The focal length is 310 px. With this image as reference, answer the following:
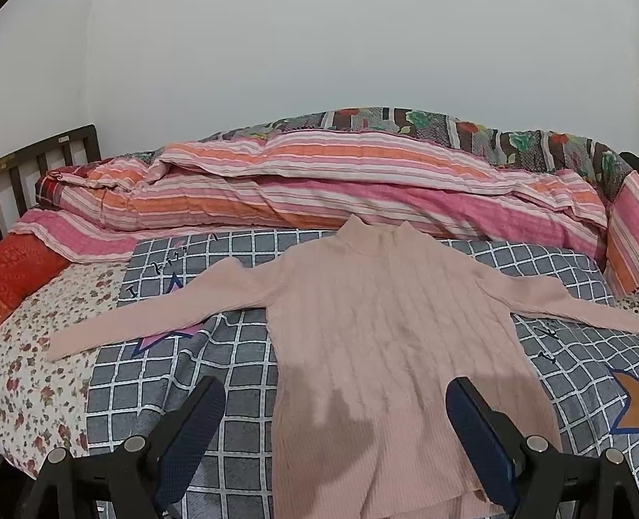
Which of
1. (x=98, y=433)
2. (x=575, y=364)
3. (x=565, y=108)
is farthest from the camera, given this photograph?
(x=565, y=108)

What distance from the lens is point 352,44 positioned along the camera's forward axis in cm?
68.5

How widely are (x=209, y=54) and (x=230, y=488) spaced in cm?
109.5

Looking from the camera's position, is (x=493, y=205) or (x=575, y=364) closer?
(x=575, y=364)

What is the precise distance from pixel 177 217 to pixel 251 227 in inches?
7.14

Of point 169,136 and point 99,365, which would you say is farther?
point 169,136

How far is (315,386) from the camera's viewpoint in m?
0.310

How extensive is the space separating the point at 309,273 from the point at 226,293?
0.461ft

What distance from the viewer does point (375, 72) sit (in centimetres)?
70.2

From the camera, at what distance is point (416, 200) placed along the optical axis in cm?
58.6

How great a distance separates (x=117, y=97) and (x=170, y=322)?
1044 mm

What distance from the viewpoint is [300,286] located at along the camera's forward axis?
0.480m

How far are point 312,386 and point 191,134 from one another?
3.092ft

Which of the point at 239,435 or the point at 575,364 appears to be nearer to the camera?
the point at 239,435

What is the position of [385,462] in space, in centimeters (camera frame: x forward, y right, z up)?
(23.4, 6.0, -18.6)

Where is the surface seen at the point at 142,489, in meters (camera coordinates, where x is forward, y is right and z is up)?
(0.049, -0.044, -0.052)

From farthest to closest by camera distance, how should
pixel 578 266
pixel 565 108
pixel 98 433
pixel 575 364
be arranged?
pixel 565 108 > pixel 578 266 > pixel 575 364 > pixel 98 433

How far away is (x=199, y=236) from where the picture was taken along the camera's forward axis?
0.576m

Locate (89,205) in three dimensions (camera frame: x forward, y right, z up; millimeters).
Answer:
(638, -603, 161)

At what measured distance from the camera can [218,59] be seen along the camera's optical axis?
2.629 feet

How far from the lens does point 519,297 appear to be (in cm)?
44.5

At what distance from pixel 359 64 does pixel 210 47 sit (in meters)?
0.495

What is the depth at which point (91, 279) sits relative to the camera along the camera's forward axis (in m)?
0.535
